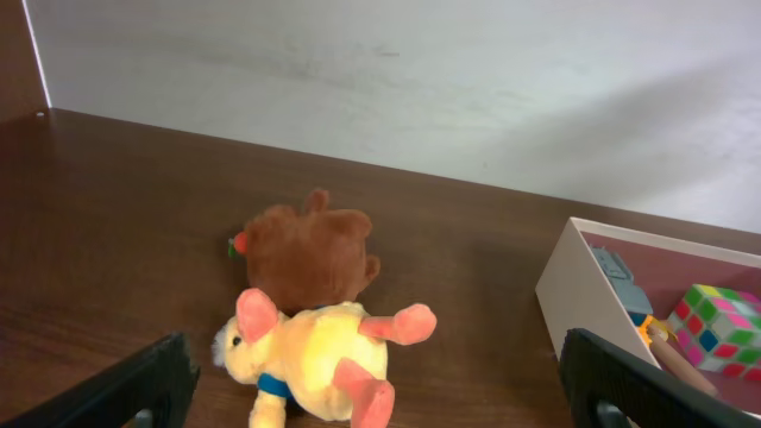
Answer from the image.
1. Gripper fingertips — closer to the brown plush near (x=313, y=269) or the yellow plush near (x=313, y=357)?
the yellow plush
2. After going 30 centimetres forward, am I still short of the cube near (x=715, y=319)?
no
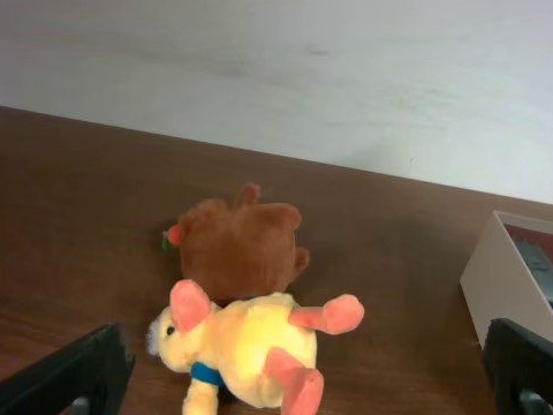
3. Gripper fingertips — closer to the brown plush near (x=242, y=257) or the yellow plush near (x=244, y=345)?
the yellow plush
